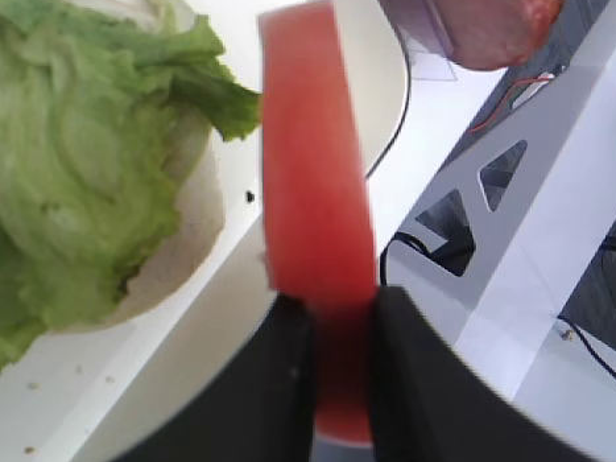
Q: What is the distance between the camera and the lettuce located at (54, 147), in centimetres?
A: About 13.7 cm
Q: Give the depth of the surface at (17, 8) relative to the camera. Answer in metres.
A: About 0.136 m
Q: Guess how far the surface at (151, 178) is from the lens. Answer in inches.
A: About 5.7 in
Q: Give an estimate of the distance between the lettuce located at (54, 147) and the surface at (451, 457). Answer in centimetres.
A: About 10.6 cm
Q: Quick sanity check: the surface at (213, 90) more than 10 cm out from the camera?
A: Yes
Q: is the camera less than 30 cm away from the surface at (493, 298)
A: No
